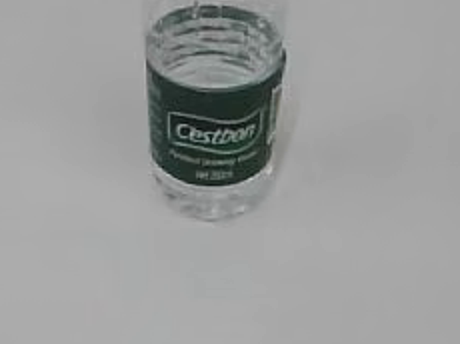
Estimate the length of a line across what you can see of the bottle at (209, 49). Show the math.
Real size ~ 5.7 cm
Edge pixels: (147, 49), (283, 49)
Size in pixels = 283 - 147 = 136 px
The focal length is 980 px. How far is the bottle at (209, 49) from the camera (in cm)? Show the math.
Distance = focal length * real size / size in pixels = 980 * 5.7 / 136 = 41.1 cm
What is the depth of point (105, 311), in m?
0.43
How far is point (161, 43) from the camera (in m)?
0.40
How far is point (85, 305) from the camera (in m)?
0.43
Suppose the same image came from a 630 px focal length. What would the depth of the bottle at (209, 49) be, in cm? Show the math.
Distance = focal length * real size / size in pixels = 630 * 5.7 / 136 = 26.4 cm
